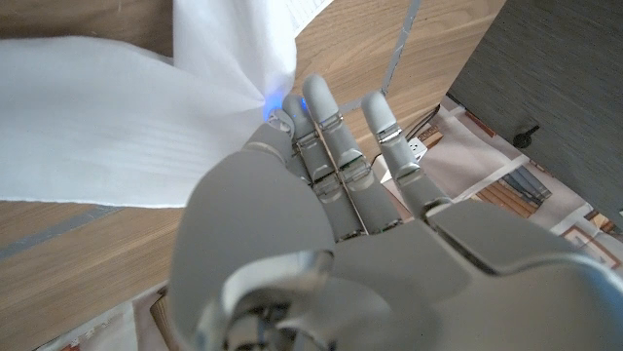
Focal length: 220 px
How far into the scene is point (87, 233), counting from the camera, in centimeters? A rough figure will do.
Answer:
26 cm
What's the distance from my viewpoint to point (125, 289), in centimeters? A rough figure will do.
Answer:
40 cm
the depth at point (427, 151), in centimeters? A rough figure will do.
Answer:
61 cm
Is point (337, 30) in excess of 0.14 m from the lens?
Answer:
yes
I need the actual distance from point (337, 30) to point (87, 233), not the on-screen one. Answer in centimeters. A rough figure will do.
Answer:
37 cm
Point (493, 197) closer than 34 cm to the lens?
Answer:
no
